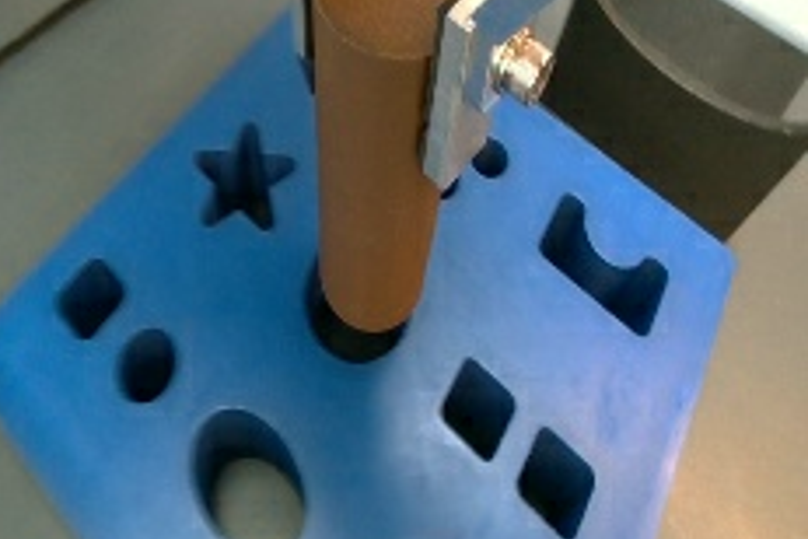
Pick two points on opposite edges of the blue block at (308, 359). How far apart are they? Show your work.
True span: about 24.7 cm
Endpoints: (41, 268), (666, 482)
Span in pixels = sqrt((666 - 41)^2 + (482 - 268)^2) = 661 px
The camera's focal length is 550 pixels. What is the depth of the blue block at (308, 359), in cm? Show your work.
Distance = focal length * true span / span in pixels = 550 * 24.7 / 661 = 20.6 cm
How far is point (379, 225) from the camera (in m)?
0.159
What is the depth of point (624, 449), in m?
0.201
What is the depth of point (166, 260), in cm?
22.5
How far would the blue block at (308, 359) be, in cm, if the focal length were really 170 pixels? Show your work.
Distance = focal length * true span / span in pixels = 170 * 24.7 / 661 = 6.4 cm
